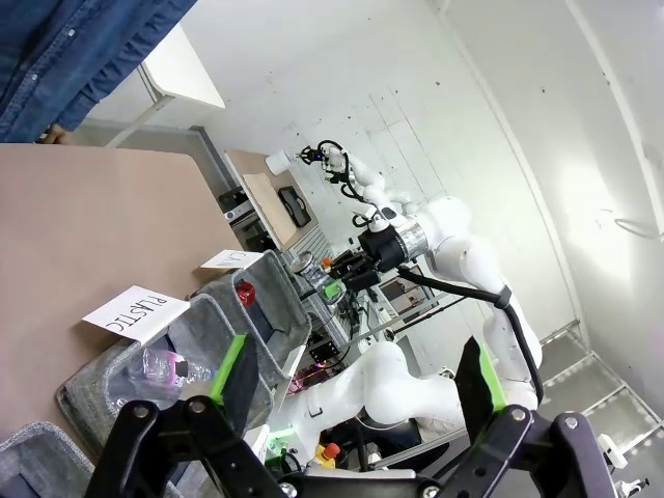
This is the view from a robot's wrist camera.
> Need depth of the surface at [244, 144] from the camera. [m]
3.40m.
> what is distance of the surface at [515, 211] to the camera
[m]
3.21m.
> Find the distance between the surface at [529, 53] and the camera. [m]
2.12m.
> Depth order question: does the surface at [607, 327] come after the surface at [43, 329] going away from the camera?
Yes.
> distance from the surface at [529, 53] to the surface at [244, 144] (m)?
2.59m.
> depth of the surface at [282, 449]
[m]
0.83m.
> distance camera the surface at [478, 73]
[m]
2.99m.
